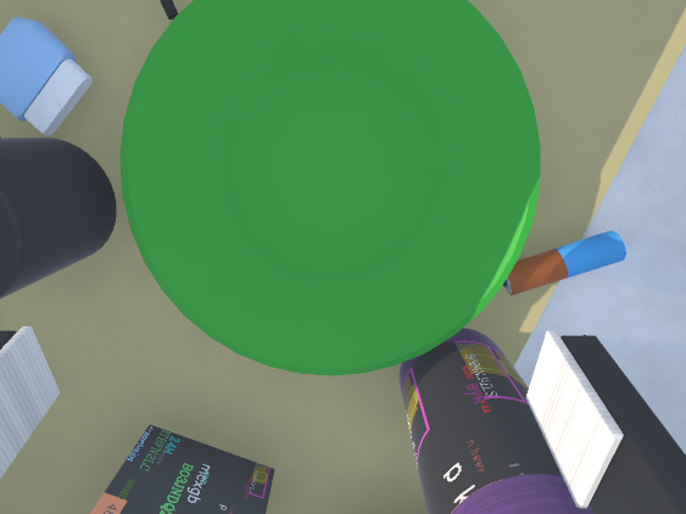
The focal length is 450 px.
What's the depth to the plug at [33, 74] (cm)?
18.4 cm
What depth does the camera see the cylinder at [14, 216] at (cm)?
14.2 cm
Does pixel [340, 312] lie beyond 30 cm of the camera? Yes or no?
No
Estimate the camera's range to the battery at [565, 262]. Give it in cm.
20.1 cm
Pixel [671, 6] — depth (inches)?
7.4 in
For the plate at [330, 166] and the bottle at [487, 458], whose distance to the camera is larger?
The plate
